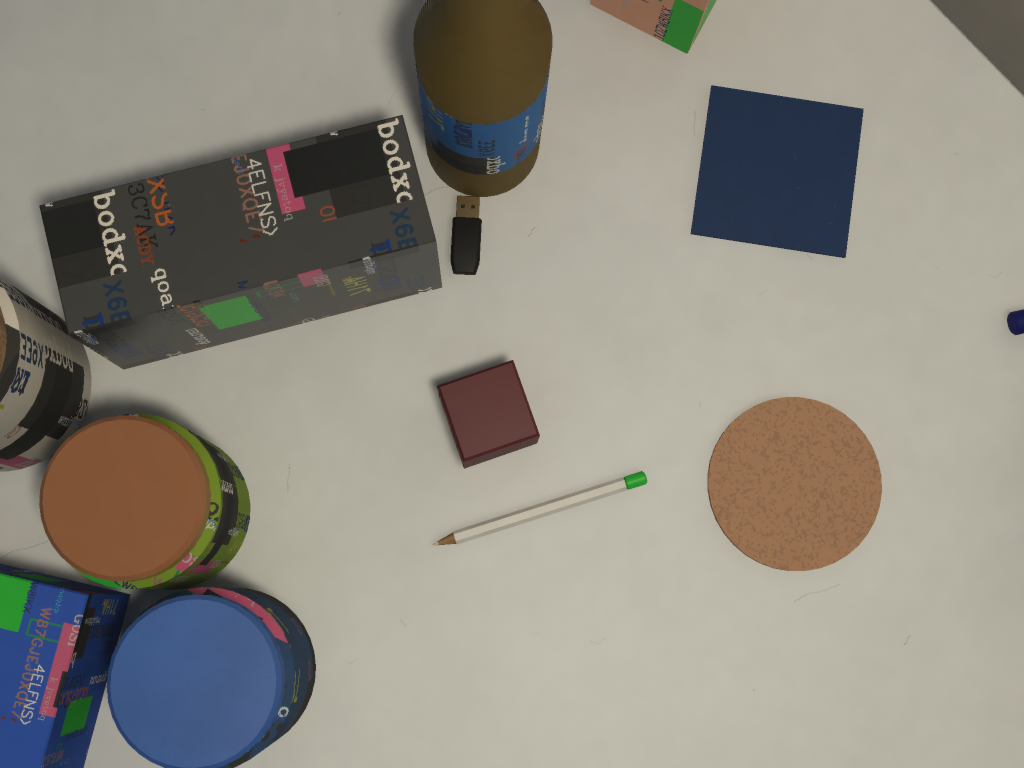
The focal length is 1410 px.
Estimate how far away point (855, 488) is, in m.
0.715
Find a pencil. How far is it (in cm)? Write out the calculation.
Position in the image: (544, 509)
Edges: (433, 544), (645, 477)
Apparent size = √((645 − 433)² + (544 − 477)²) = 222 px
True size ≈ 11.2 cm
Depth = focal length × true size / apparent size = 1410 × 11.2 / 222 = 71.1 cm
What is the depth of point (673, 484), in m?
0.717
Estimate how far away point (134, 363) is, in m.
0.712
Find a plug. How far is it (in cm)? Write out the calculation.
Position in the image: (466, 236)
Edges: (464, 274), (468, 196)
Apparent size = √((468 − 464)² + (274 − 196)²) = 78 px
True size ≈ 4.1 cm
Depth = focal length × true size / apparent size = 1410 × 4.1 / 78 = 74.1 cm
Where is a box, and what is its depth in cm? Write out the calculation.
Position in the image: (243, 245)
Edges: (59, 293), (425, 201)
Apparent size = √((425 − 59)² + (293 − 201)²) = 377 px
True size ≈ 16.8 cm
Depth = focal length × true size / apparent size = 1410 × 16.8 / 377 = 62.8 cm
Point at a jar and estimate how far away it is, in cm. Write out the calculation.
Position in the image: (143, 504)
Edges: (144, 414), (144, 588)
Apparent size = 588 − 414 = 174 px
True size ≈ 7.7 cm
Depth = focal length × true size / apparent size = 1410 × 7.7 / 174 = 62.4 cm
